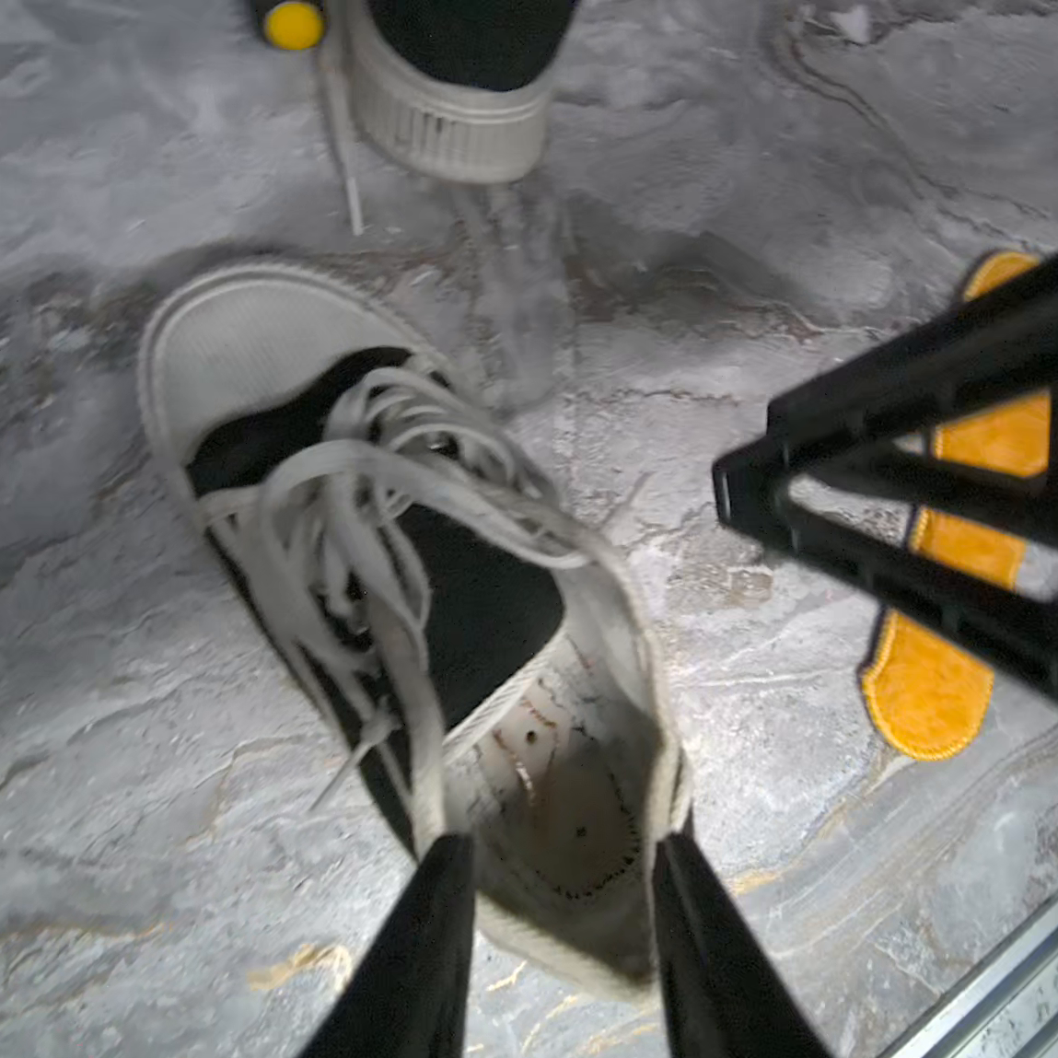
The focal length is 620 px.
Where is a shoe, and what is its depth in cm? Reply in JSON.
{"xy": [449, 63], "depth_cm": 19.2}
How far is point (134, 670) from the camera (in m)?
0.202
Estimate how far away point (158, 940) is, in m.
0.198
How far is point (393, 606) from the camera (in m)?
0.152
